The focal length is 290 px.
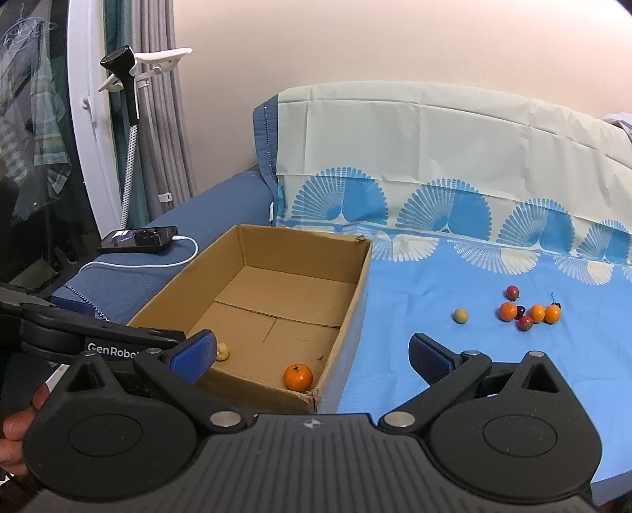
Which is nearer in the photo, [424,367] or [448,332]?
[424,367]

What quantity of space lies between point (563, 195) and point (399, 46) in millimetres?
656

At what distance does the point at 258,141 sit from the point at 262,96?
25.1 cm

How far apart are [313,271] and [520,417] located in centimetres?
55.3

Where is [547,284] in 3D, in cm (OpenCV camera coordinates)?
(56.8, 4.9, 55.3)

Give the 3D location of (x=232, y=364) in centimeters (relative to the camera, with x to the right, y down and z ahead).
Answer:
(-12.3, 15.2, 42.1)

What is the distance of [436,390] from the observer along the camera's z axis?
6.8 centimetres

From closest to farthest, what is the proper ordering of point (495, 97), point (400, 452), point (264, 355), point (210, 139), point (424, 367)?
point (400, 452), point (424, 367), point (264, 355), point (495, 97), point (210, 139)

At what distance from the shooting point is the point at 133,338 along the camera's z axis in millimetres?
132

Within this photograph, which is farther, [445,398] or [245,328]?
[245,328]

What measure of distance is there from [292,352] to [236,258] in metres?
0.262

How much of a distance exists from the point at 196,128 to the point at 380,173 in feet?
2.574

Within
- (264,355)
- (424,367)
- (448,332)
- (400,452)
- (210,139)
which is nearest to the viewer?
(400,452)

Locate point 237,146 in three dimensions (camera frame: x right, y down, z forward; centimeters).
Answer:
(-28.8, -45.1, 104.0)

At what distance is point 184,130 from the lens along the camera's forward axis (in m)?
1.041

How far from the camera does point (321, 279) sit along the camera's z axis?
596mm

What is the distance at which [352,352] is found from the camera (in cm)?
42.7

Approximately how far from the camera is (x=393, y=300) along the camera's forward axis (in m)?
0.577

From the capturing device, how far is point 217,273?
0.548 m

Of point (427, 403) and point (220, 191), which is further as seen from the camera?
point (220, 191)

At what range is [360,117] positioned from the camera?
0.716m

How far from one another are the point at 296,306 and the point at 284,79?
0.775 meters

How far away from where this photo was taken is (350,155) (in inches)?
29.81
